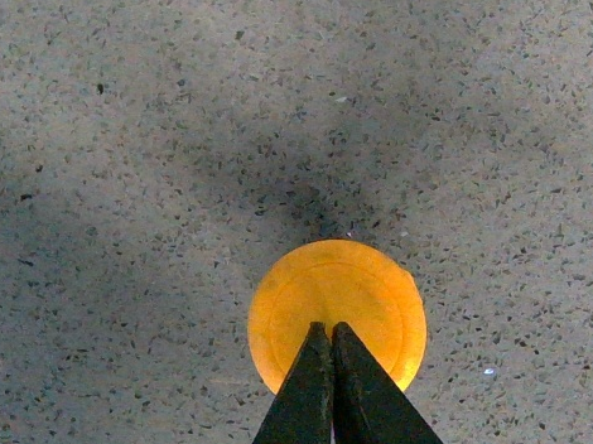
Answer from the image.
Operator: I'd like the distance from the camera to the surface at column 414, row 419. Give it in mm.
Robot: ~72 millimeters
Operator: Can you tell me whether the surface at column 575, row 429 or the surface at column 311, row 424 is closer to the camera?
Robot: the surface at column 311, row 424
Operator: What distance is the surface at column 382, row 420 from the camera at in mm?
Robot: ~72 millimeters
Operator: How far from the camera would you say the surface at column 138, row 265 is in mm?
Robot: ~182 millimeters
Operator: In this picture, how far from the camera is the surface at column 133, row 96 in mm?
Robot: ~190 millimeters
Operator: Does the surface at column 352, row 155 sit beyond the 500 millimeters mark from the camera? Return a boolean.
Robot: false
